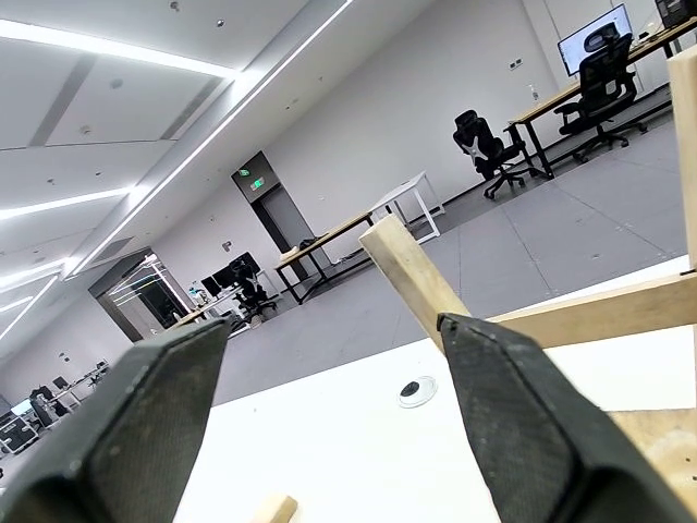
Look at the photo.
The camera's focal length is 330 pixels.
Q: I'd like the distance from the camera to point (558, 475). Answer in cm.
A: It's roughly 5.3 cm from the lens.
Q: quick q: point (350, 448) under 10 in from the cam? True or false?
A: false
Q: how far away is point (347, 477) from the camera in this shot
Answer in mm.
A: The camera is 348 mm from point (347, 477).
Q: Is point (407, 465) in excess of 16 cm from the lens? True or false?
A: true
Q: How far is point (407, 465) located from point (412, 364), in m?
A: Just about 0.154 m.
